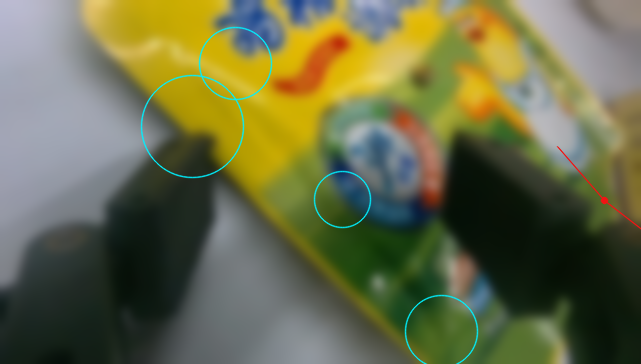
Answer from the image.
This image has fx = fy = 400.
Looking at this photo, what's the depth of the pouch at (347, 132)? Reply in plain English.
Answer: Roughly 4.3 in from the viewpoint.
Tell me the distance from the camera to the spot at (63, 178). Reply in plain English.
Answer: The spot at (63, 178) sits about 3.5 in away.
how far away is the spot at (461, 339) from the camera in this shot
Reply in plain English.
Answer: Somewhere near 4.1 in.
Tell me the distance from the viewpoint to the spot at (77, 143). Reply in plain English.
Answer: Roughly 3.7 in.
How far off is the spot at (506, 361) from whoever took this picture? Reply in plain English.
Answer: Its depth is about 4.3 in.
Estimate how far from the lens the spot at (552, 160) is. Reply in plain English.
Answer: Its depth is about 5.3 in.
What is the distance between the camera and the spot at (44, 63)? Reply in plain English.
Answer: Close to 3.7 in.
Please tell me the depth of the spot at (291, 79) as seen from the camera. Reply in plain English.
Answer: Estimated at 4.3 in.
